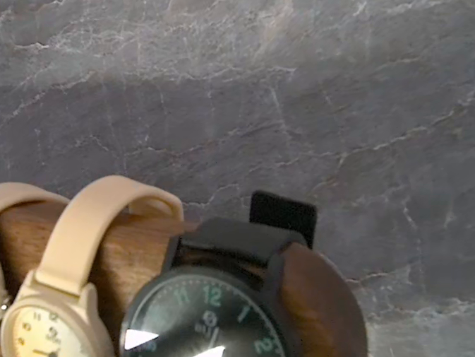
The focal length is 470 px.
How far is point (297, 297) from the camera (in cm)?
10.0
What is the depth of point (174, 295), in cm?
10.1
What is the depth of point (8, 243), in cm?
13.3
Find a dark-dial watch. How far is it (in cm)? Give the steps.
Pixel: (210, 355)
Endpoints: (121, 348), (299, 348)
Apparent size = 299 - 121 = 178 px
True size: about 3.9 cm
Depth = focal length * true size / apparent size = 470 * 3.9 / 178 = 10.3 cm
